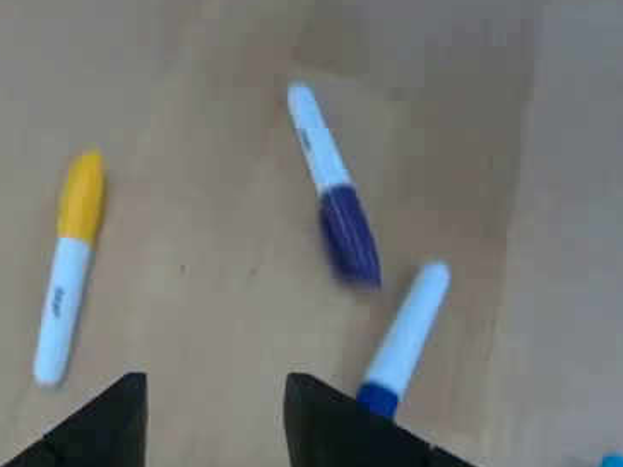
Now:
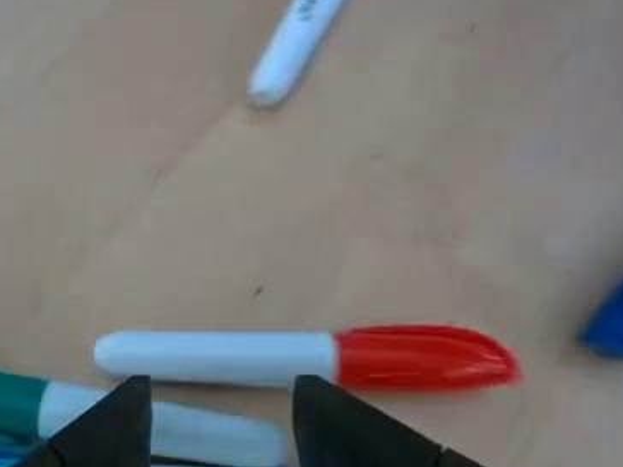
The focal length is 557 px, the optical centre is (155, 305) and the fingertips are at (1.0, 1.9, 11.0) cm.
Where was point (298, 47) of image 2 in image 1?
[59, 339]
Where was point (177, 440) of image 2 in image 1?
out of view
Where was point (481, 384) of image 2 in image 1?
out of view
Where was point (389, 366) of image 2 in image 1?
out of view
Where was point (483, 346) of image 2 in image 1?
out of view
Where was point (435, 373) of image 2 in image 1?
out of view
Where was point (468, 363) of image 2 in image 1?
out of view
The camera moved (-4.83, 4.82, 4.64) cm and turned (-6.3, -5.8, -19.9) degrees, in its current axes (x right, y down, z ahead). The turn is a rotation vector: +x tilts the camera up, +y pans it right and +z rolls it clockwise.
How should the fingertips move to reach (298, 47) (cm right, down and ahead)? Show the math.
Match in image 1: (59, 339)
Lens distortion: small
Without the rotation = (59, 339) rotated by (6.3, 5.8, 19.9) degrees = (120, 254)
Parallax in y = 254 - 47 = 207 px
Pixels from centre = 254 - 305 = -51 px
Depth = (focal length × move down - pixels from centre × move ahead) / parallax = (557 × 4.82 - (-51) × 4.64) / 207 = (2684.74 - (-236.64)) / 207 = 2921.38 / 207 = 14.1 cm
Right of the camera = (x - centre x) × depth / focal length = (298 - 155) × 14.1 / 557 = 3.6 cm
Down from the camera = (y - centre y) × depth / focal length = (47 - 305) × 14.1 / 557 = -6.5 cm
From the fingertips = (right, down, depth) - fingertips = (3.6, -6.5, 14.1) - (1.0, 1.9, 11.0) = (2.6, -8.4, 3.1) cm
Between the fingers? no
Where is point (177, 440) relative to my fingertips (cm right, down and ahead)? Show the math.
Match in image 1: out of view, so can't triangulate
Depth by eye ≈ 11.3 cm
Right of the camera = (x - centre x) × depth / focal length = (177 - 155) × 11.3 / 557 = 0.4 cm
Down from the camera = (y - centre y) × depth / focal length = (440 - 305) × 11.3 / 557 = 2.7 cm
From the fingertips = (right, down, depth) - fingertips = (0.4, 2.7, 11.3) - (1.0, 1.9, 11.0) = (-0.6, 0.8, 0.3) cm
Between the fingers? yes
